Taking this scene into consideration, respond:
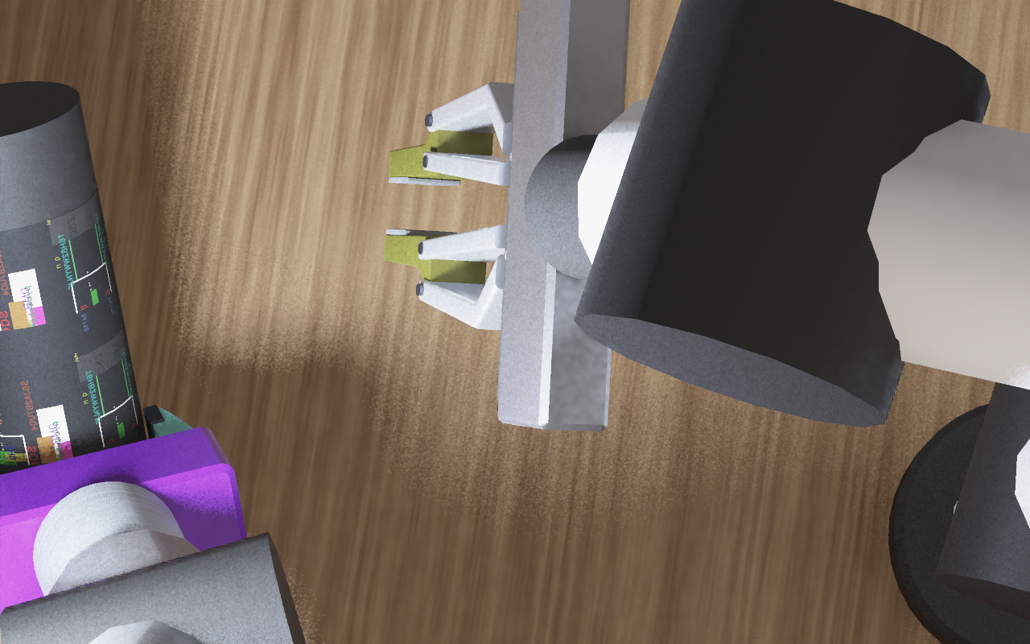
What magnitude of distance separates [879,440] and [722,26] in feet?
2.199

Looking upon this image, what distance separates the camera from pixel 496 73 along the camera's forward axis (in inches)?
65.82

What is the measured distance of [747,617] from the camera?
162.9 cm

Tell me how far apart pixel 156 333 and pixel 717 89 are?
2.318 ft

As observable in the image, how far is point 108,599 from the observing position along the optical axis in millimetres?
1248

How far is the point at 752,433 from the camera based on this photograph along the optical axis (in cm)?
164.3

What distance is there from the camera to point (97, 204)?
1.465 metres

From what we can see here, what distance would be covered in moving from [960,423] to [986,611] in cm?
8.8

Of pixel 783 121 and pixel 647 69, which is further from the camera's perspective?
pixel 647 69

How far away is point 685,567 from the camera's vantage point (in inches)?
64.29

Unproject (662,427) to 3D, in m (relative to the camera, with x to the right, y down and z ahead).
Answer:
(0.070, 0.050, 1.644)

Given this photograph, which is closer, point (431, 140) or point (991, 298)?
point (991, 298)

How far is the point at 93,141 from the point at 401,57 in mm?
153

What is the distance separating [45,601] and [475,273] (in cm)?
19.6

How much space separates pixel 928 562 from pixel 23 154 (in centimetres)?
46.4

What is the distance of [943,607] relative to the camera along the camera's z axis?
1594 millimetres

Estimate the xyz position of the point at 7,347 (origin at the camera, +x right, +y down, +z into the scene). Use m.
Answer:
(-0.212, 0.011, 1.453)

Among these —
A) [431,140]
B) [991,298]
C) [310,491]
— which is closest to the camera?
[991,298]

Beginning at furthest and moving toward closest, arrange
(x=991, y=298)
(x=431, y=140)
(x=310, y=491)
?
1. (x=310, y=491)
2. (x=431, y=140)
3. (x=991, y=298)

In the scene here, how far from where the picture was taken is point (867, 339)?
38.68 inches

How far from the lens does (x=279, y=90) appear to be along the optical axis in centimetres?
167.2

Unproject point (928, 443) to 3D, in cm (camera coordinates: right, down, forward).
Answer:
(19.1, 5.6, 161.0)

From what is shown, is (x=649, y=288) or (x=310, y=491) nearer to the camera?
(x=649, y=288)
